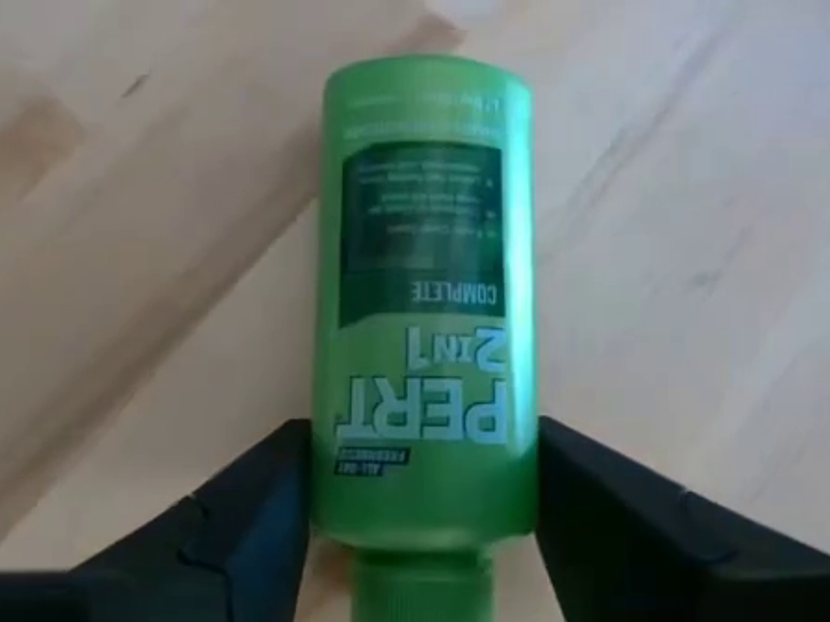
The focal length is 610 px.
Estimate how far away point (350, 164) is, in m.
0.094
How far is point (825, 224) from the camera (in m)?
0.122
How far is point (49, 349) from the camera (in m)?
0.106
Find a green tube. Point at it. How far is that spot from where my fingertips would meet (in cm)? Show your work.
Where the fingertips would meet: at (429, 440), depth ~ 10.9 cm
Green tube: at (425, 319), depth ~ 8.6 cm
Forward = object depth - fingertip depth = 8.6 - 10.9 = -2.3 cm
Right of the fingertips ~ -0.3 cm
Down from the fingertips ~ -2.1 cm
Straight-line distance = sqrt(forward**2 + right**2 + down**2) = sqrt((-2.3)**2 + (-0.3)**2 + (-2.1)**2) = 3.1 cm
